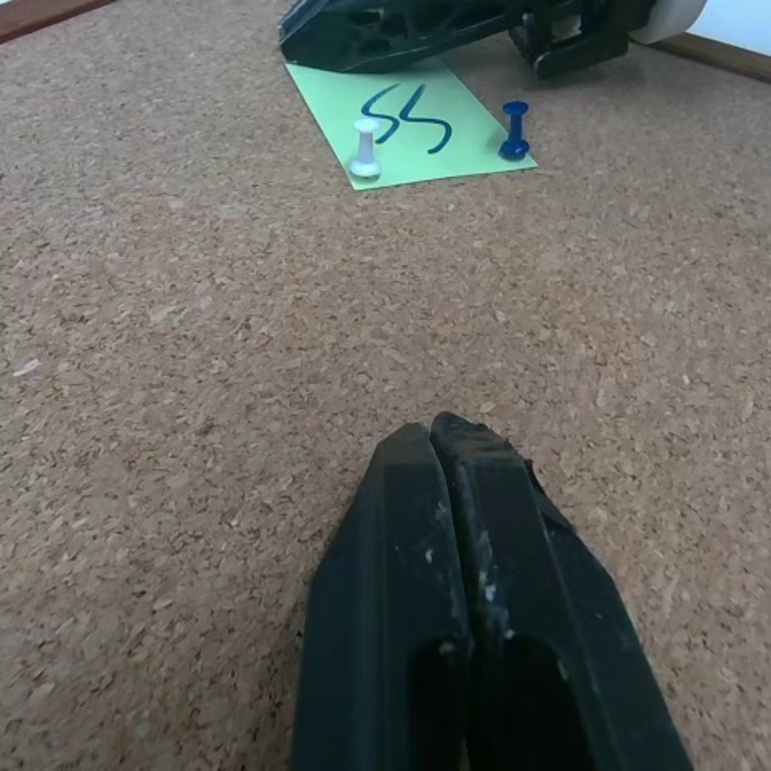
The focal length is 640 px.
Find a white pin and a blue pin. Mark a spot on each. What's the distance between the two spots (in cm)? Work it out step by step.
White pin: at (368, 148), depth ≈ 15.6 cm
Blue pin: at (514, 130), depth ≈ 16.7 cm
Offset across the image ≈ 4.0 cm
Depth offset = 16.7 - 15.6 = 1.1 cm
Total distance = √(offset across the image² + depth offset²) = √(4.0² + 1.1²) = 4.1 cm
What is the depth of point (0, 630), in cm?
8.3
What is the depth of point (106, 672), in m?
0.081
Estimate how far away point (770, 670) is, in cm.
8.9
